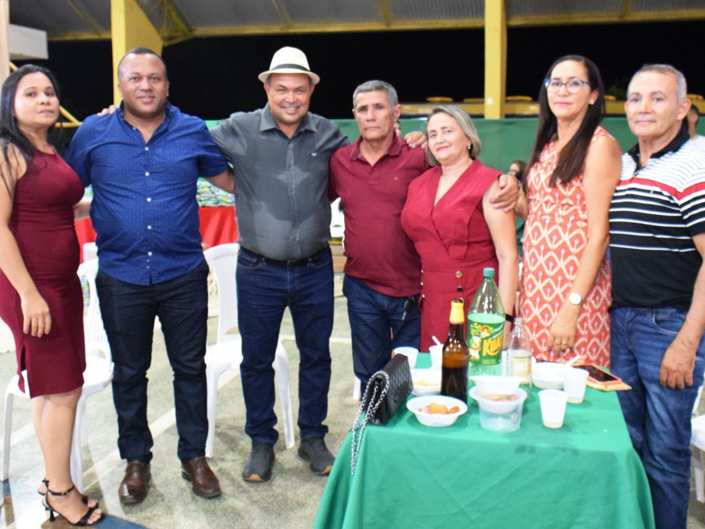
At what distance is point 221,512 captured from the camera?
269cm

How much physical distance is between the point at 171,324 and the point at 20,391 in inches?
27.7

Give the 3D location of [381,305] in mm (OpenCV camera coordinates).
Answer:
(126, 178, 2840)

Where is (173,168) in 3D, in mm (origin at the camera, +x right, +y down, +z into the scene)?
(-724, -389, 2660)

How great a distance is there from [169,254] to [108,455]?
1206 mm

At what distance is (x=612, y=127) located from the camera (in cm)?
788

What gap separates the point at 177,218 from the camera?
2.66m

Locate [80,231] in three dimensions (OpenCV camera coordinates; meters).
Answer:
(-2.95, -0.36, 7.14)

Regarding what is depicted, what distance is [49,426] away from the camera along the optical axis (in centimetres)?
249

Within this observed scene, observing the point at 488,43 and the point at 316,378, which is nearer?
the point at 316,378

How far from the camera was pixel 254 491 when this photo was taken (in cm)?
286

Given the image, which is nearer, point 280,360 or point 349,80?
point 280,360

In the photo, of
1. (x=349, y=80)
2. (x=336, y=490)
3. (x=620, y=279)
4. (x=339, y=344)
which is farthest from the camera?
(x=349, y=80)

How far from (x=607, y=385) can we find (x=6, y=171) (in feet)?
6.78

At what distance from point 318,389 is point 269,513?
2.03 feet

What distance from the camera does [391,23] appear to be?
10.0 m

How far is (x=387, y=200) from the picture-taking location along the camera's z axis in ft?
9.06

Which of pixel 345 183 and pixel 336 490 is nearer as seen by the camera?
pixel 336 490

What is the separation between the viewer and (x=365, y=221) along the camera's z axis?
2795 millimetres

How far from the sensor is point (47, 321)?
7.82 feet

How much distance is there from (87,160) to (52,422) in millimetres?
1031

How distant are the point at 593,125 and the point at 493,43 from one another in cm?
652

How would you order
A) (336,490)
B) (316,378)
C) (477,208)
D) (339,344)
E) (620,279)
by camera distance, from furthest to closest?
(339,344) > (316,378) > (477,208) > (620,279) > (336,490)
